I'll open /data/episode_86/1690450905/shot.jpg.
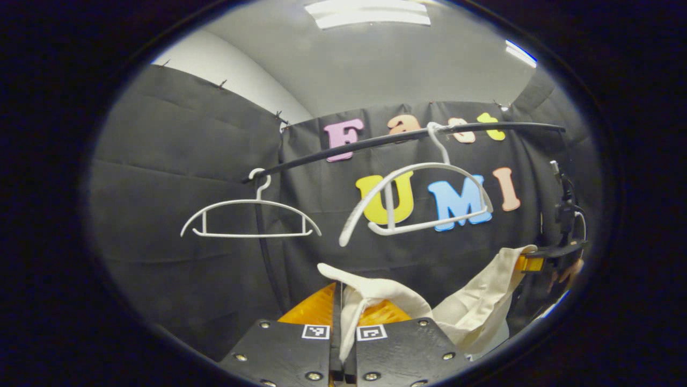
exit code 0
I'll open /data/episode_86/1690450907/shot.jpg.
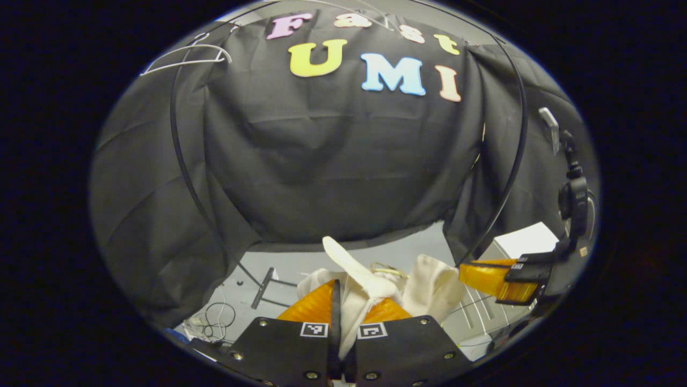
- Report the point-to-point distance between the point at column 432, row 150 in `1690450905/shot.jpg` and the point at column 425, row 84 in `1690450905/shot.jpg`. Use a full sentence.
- A string stretched from the point at column 432, row 150 in `1690450905/shot.jpg` to the point at column 425, row 84 in `1690450905/shot.jpg` would measure 193.4cm.
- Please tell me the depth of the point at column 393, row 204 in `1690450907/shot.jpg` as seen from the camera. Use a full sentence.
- The distance between the lens and the point at column 393, row 204 in `1690450907/shot.jpg` is 112.6cm.
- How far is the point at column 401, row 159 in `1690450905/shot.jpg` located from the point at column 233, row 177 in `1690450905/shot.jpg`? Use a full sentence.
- Measured in 3D, the distance from the point at column 401, row 159 in `1690450905/shot.jpg` to the point at column 233, row 177 in `1690450905/shot.jpg` is 103.5cm.
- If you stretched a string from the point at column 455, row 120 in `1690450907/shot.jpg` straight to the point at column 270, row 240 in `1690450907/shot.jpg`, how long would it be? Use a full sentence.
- As the crow flies, the point at column 455, row 120 in `1690450907/shot.jpg` to the point at column 270, row 240 in `1690450907/shot.jpg` is 165.1cm.
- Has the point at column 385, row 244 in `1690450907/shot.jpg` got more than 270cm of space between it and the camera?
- No
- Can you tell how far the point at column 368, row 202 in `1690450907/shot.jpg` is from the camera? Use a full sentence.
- The distance between the camera and the point at column 368, row 202 in `1690450907/shot.jpg` comes out to 107.2cm.
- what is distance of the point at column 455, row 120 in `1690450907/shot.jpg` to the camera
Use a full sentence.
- Judging by eye, the point at column 455, row 120 in `1690450907/shot.jpg` is 83.0cm from the camera.
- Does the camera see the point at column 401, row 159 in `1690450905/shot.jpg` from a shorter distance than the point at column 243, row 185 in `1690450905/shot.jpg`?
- No
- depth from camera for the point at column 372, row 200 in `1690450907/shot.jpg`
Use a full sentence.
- The camera is separated from the point at column 372, row 200 in `1690450907/shot.jpg` by 106.7cm.
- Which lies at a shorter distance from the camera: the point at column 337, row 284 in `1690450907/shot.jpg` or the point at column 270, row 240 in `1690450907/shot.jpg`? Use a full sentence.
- Looking at the point at column 337, row 284 in `1690450907/shot.jpg` and the point at column 270, row 240 in `1690450907/shot.jpg`, what sits nearer the lens is the point at column 337, row 284 in `1690450907/shot.jpg`.
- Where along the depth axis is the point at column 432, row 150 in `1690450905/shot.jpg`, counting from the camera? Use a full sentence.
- Looking through the camera, the point at column 432, row 150 in `1690450905/shot.jpg` is about 99.3cm away.
